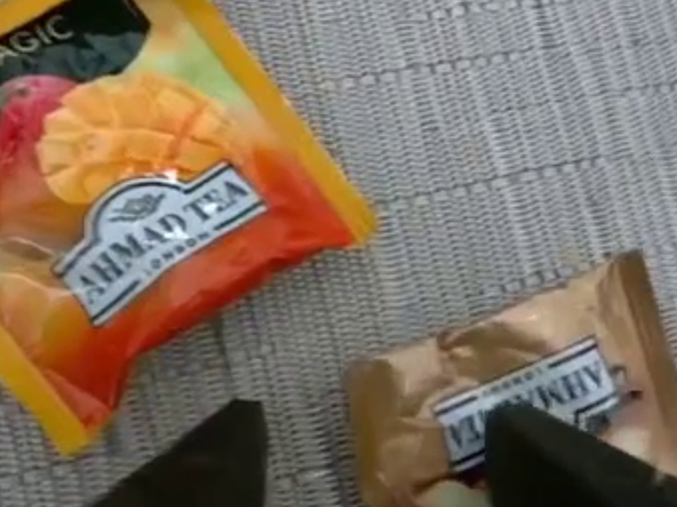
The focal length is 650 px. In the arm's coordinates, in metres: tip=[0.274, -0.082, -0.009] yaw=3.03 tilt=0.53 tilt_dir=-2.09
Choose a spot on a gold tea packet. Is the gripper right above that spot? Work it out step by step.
Gold tea packet: at (445, 387)
Spot straight below the gripper: (374, 415)
Offset right in the image ≈ 0.012 m
Offset up in the image ≈ 0.004 m
Image right, in the arm's axes = (cos(yaw), sin(yaw)) = (cos(3.03), sin(3.03)) = (-0.994, 0.111)
Image up, in the arm's axes = (-sin(yaw), cos(yaw)) = (-0.111, -0.994)
Move = offset right × image right + offset up × image up = 0.012 × (-0.994, 0.111) + 0.004 × (-0.111, -0.994) = (-0.012, -0.003) m
Goal = tip + move = (0.274, -0.082) + (-0.012, -0.003) = (0.262, -0.085) m
Length of the move = √((-0.012)² + (-0.003)²) = 0.012 m
Lined up (within 0.02 m)? 0.012 < 0.02, so yes
